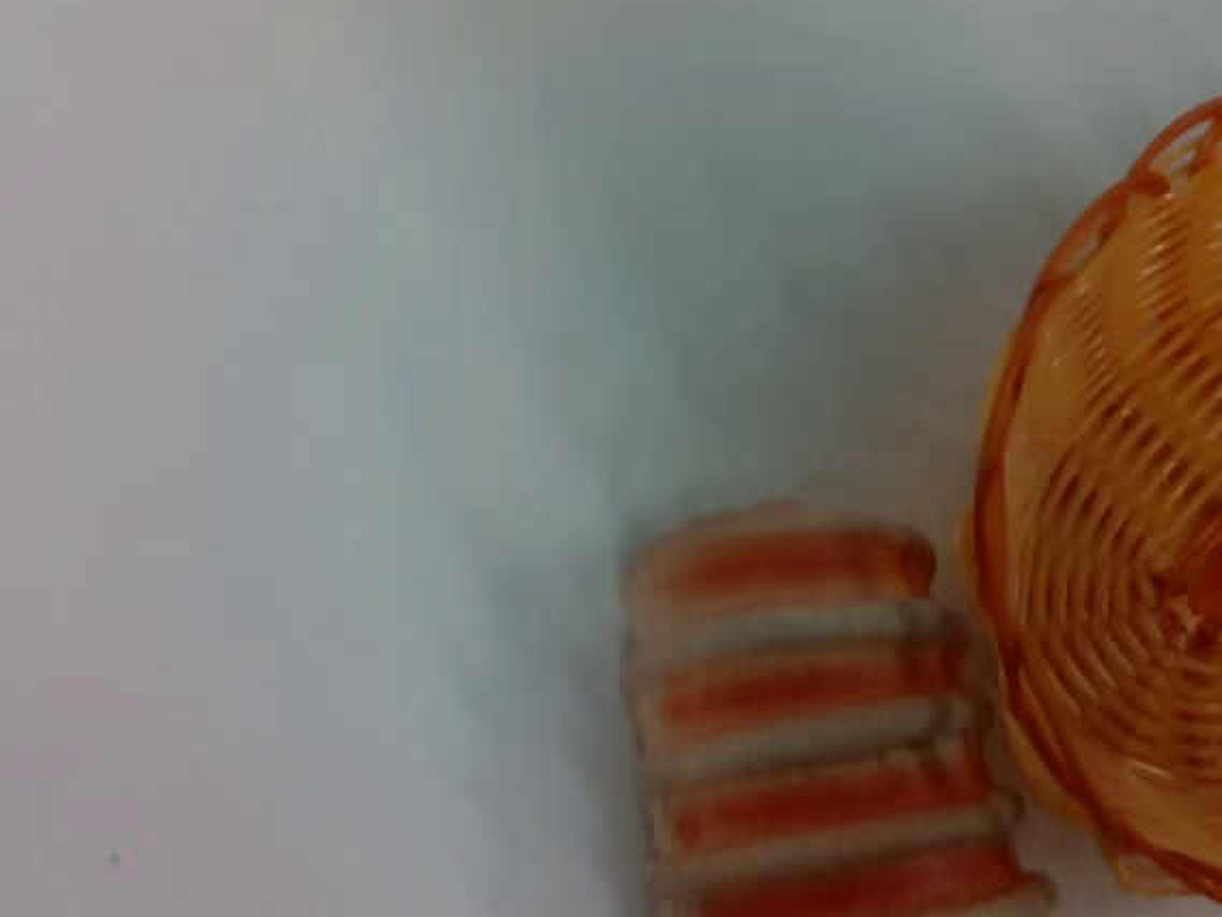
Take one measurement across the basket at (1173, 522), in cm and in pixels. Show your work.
Actual size ≈ 13.4 cm
Edges: (1171, 125), (1171, 890)
Apparent size = 890 - 125 = 765 px
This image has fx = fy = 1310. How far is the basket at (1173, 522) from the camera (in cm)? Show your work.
Distance = focal length * actual size / apparent size = 1310 * 13.4 / 765 = 22.9 cm
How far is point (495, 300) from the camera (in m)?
0.243
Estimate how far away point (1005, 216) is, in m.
0.282
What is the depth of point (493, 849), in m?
0.209
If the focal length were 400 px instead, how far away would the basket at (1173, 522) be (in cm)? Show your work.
Distance = focal length * actual size / apparent size = 400 * 13.4 / 765 = 7.0 cm
